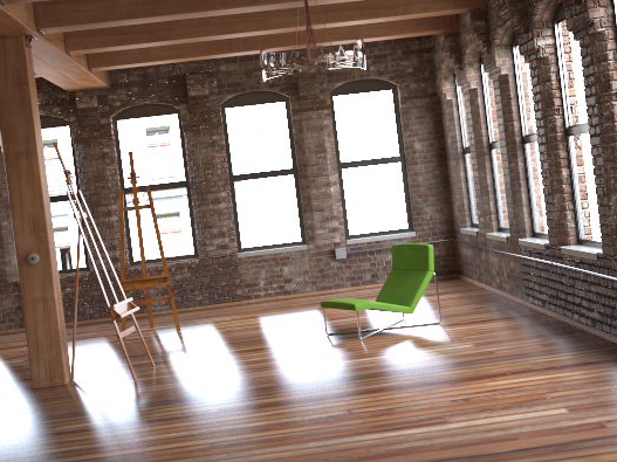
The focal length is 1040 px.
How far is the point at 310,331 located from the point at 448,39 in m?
3.99

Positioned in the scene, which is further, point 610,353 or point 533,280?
point 533,280

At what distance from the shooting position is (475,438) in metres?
5.76

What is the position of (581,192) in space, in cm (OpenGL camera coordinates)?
(238, 34, -902)

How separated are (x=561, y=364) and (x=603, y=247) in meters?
1.16

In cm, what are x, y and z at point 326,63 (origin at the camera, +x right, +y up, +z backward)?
(13, 120, -741)

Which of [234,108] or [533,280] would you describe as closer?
[533,280]

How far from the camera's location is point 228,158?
14.1 m

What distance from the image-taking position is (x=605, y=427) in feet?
18.6

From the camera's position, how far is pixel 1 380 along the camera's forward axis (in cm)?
986

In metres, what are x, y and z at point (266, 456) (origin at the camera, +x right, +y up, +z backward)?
(-0.24, -1.28, -5.91)

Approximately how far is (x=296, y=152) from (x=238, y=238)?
1.41 m

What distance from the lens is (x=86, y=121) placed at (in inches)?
542

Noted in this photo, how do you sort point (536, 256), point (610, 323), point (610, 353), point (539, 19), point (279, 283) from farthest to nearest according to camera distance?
point (279, 283), point (536, 256), point (539, 19), point (610, 323), point (610, 353)

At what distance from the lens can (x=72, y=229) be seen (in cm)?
1406

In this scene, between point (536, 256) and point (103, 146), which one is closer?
point (536, 256)

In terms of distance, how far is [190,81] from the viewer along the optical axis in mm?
13683

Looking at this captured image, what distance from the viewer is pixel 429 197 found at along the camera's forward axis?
14155 millimetres

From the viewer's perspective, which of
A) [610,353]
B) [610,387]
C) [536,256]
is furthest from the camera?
[536,256]

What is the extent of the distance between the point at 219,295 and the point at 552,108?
6203mm

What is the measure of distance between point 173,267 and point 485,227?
4.29 meters

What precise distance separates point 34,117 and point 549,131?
180 inches

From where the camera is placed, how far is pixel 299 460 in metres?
5.75
